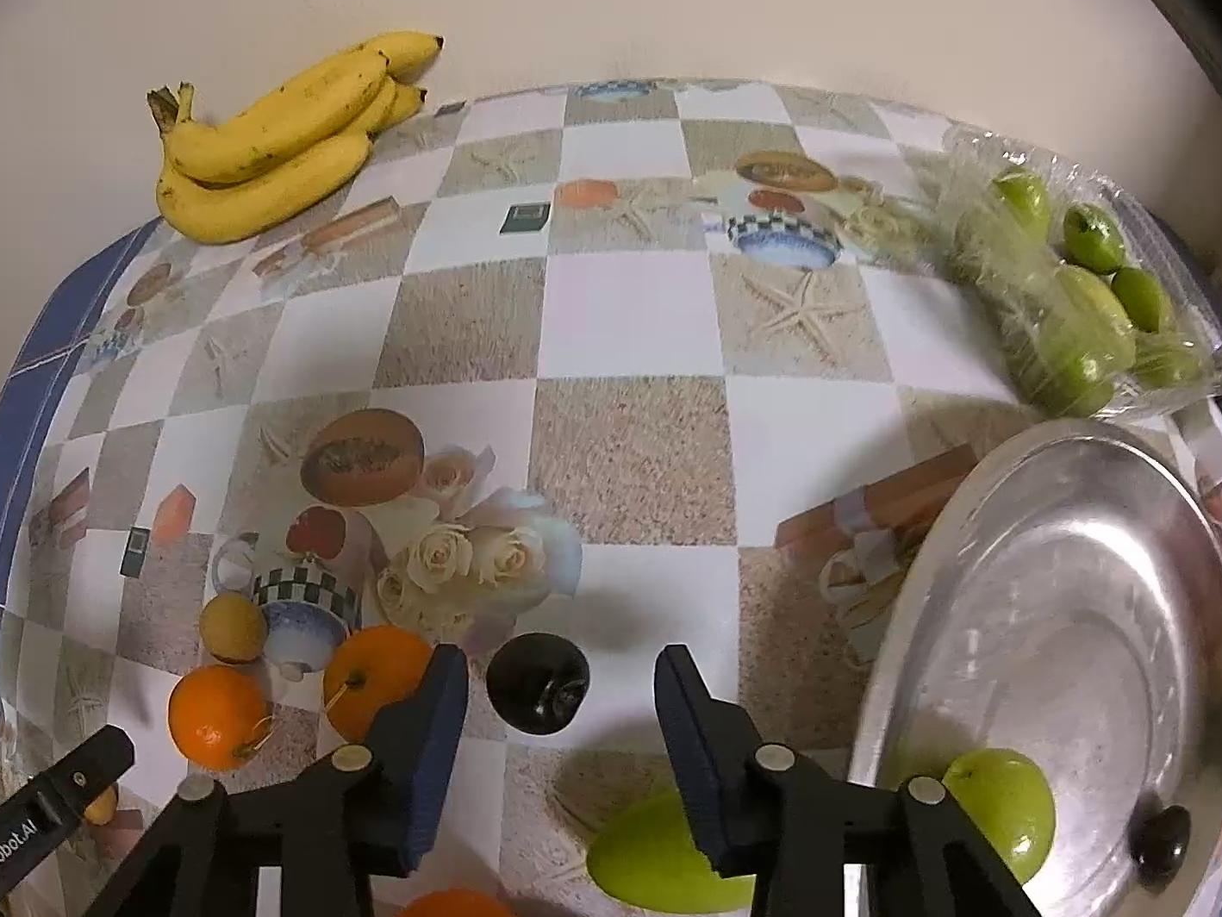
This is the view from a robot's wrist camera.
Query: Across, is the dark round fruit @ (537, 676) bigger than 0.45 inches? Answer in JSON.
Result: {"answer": true}
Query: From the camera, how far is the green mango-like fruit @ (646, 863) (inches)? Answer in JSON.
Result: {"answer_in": 4.1}
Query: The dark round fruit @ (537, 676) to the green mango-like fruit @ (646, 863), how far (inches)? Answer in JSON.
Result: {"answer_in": 2.2}
